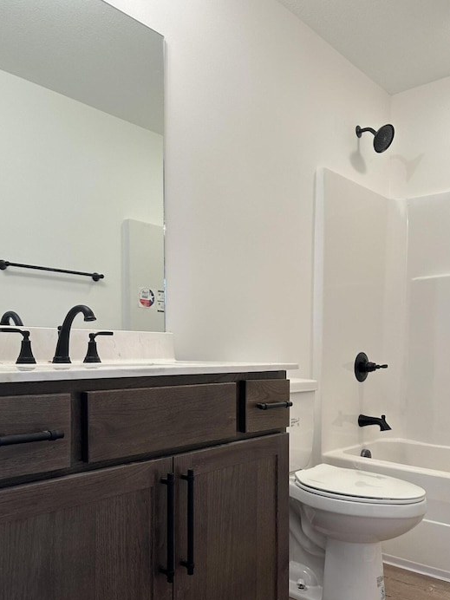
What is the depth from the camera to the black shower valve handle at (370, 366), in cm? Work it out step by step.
Edges: (356, 380), (386, 363)
Real size parallel to the image plane ≈ 18.1 cm
Size in pixels = √((386 − 356)² + (380 − 363)²) = 34 px
Focal length ≈ 540 px
Distance from the camera = focal length × real size ÷ size in pixels = 540 × 18.1 ÷ 34 = 287.5 cm
